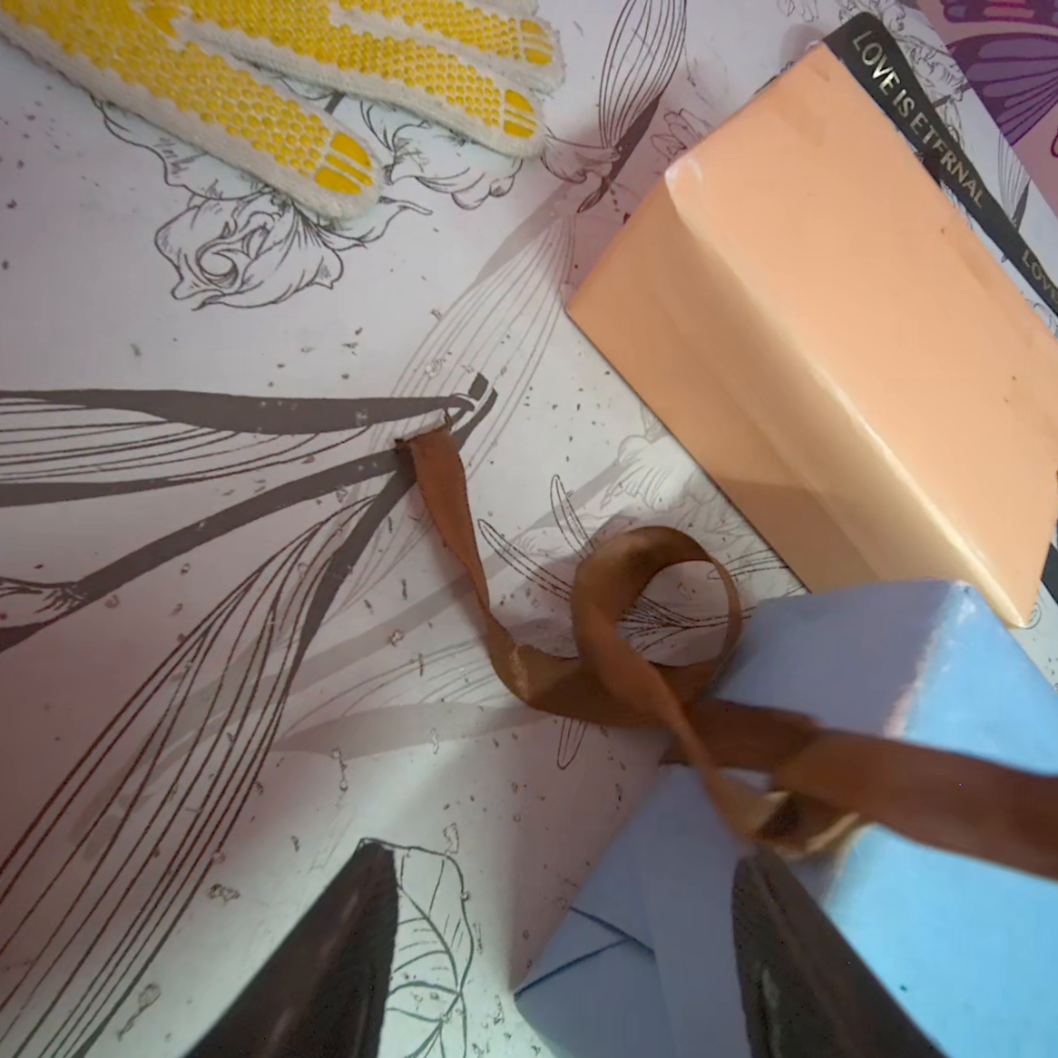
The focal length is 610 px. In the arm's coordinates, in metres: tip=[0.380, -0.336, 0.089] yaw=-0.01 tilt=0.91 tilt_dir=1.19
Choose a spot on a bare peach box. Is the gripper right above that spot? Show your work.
Bare peach box: pixel (796, 300)
Going straight down, the gripper lands at: (449, 839)
Offset right in the picture ≈ 0.077 m
Offset up in the picture ≈ 0.136 m
Picture right, in the arm's axes = (cos(yaw), sin(yaw)) = (cos(-0.01), sin(-0.01)) = (1.000, -0.010)
Picture up, in the arm's axes = (-sin(yaw), cos(yaw)) = (0.010, 1.000)
Move = offset right * picture right + offset up * picture up = 0.077 * (1.000, -0.010) + 0.136 * (0.010, 1.000) = (0.078, 0.135) m
Goal = tip + move = (0.380, -0.336) + (0.078, 0.135) = (0.458, -0.201) m
Distance to move = sqrt(0.078^2 + 0.135^2) = 0.156 m
Lined up (within 0.02 m)? 0.156 >= 0.02, so no
